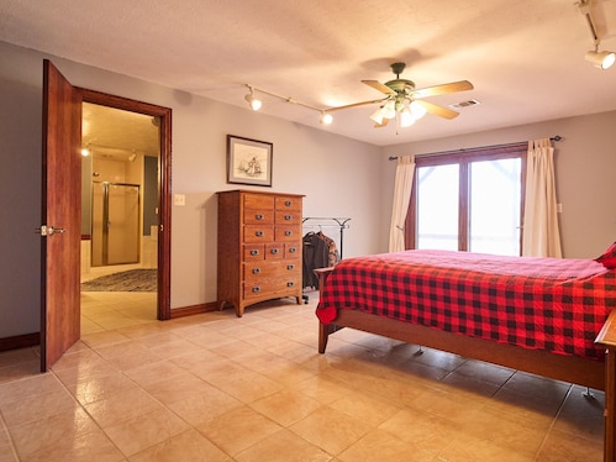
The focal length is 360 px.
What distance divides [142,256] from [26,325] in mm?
5243

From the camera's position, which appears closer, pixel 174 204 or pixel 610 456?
pixel 610 456

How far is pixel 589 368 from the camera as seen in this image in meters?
1.73

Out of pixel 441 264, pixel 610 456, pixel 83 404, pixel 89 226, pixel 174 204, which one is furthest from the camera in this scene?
pixel 89 226

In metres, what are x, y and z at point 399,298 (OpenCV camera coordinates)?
(0.60, 0.44, 2.39)

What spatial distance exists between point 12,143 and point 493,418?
12.4ft

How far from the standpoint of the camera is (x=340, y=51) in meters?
2.80

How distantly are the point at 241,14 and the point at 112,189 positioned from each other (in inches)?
271

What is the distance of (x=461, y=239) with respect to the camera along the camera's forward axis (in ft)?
18.3

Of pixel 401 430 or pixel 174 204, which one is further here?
pixel 174 204

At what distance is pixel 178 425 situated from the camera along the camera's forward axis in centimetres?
181

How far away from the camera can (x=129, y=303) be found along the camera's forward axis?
4.46m

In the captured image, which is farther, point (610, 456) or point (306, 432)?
point (306, 432)

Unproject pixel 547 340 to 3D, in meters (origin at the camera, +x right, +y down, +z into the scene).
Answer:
(1.20, 0.55, 1.83)

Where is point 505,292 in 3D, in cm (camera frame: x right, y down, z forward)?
(108, 33, 197)

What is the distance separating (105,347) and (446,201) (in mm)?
4995

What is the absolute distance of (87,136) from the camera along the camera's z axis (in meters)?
5.94

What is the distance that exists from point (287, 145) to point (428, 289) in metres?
3.17

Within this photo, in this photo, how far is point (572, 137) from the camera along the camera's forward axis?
14.8 feet

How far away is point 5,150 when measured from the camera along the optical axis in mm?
2779

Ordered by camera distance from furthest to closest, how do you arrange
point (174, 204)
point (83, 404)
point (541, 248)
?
1. point (541, 248)
2. point (174, 204)
3. point (83, 404)

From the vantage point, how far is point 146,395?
2107 millimetres

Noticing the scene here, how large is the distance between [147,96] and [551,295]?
3673 mm
